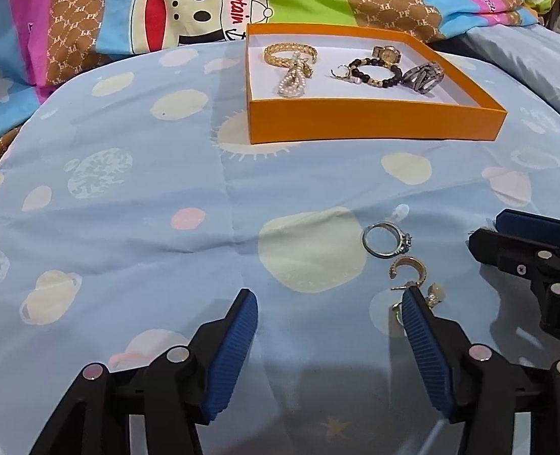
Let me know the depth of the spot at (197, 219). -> 0.162 m
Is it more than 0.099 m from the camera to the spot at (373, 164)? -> Yes
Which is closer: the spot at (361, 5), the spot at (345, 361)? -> The spot at (345, 361)
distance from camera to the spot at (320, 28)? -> 0.310 m
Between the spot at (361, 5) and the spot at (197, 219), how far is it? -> 0.441 m
